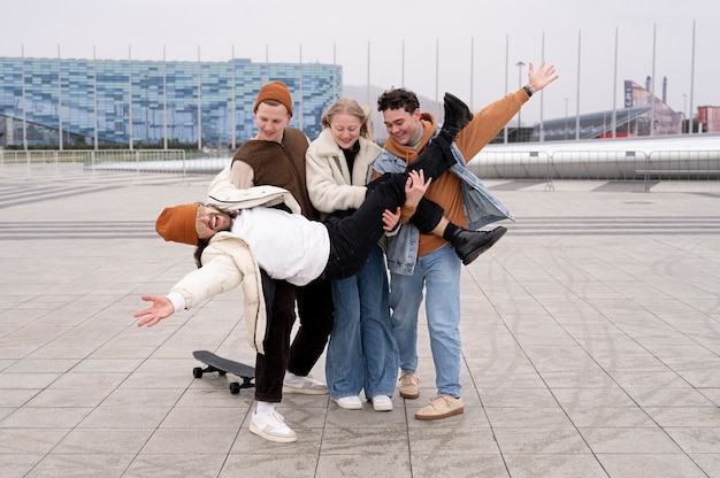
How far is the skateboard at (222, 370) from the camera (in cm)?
498.8
